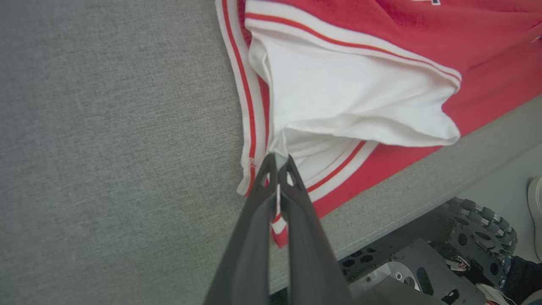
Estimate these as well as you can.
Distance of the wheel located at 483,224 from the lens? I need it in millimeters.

The wheel located at 483,224 sits about 400 millimeters away.

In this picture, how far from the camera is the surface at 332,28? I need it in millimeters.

Its depth is about 139 millimeters.

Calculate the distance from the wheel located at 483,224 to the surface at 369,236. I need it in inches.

Straight line: 17.2 inches.

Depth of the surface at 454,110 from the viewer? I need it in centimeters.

Somewhere near 18.2 centimeters.

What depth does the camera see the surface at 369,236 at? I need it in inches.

It's 6.4 inches away.

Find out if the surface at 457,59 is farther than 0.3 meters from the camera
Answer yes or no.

No.

